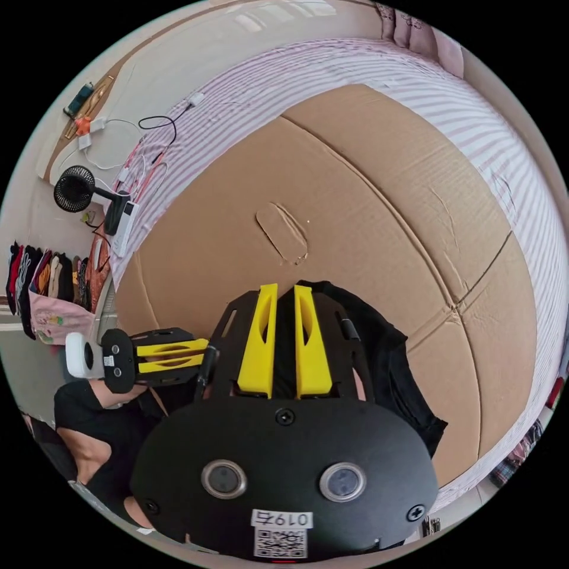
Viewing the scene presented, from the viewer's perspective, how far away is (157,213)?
41.5 centimetres

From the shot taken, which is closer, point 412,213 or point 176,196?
point 412,213

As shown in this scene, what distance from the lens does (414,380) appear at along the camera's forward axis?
0.755 ft

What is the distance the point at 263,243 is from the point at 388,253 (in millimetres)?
230

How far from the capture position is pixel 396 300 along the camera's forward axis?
0.824 feet

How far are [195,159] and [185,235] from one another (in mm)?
274

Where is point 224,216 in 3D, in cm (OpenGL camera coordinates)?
(-13.5, 16.1, -33.5)

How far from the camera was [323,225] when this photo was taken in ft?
0.931

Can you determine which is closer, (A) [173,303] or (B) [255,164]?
(B) [255,164]

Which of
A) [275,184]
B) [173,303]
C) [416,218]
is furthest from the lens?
[173,303]

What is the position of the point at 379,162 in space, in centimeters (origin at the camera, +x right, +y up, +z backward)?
(19.0, 25.3, -24.7)

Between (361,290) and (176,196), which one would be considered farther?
(176,196)

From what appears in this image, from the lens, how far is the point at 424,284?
0.235 m

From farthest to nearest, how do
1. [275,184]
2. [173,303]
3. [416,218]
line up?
[173,303]
[275,184]
[416,218]

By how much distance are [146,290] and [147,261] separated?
91mm

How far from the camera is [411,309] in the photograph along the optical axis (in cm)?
24.3

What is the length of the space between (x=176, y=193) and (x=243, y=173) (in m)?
0.240

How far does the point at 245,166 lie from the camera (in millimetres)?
326

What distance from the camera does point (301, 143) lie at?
0.291 meters

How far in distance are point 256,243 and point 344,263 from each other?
0.549ft

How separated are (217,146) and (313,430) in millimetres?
611

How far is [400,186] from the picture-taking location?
239 mm

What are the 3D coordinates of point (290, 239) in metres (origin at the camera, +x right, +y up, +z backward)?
(0.008, 0.090, -0.299)
